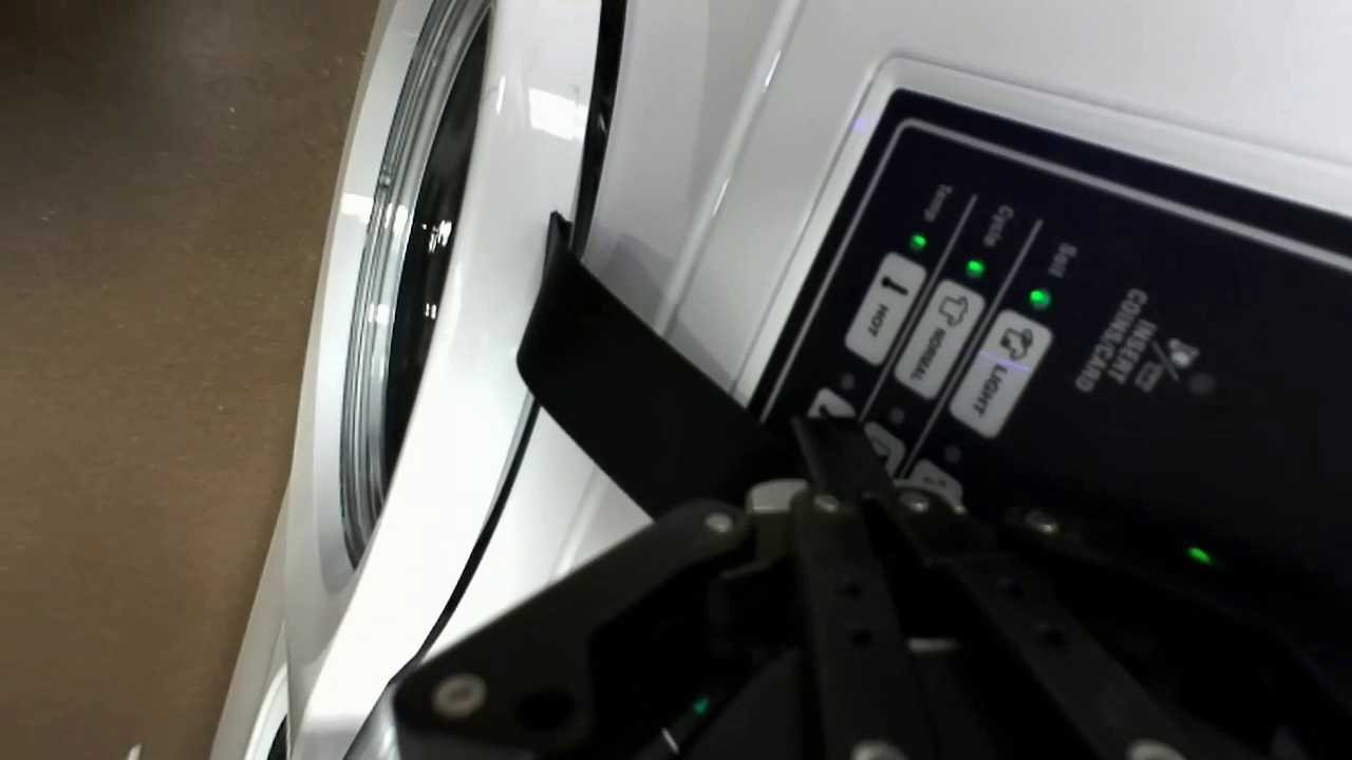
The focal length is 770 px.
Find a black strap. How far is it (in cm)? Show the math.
Position in the image: (659, 425)
Edge pixels: (574, 441), (671, 346)
Span in the image = sqrt((671 - 574)^2 + (441 - 346)^2) = 136 px
True span: about 3.9 cm
Distance = focal length * true span / span in the image = 770 * 3.9 / 136 = 22.1 cm
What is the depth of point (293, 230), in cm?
95.7
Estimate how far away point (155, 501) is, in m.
1.03
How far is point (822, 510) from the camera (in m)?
0.12
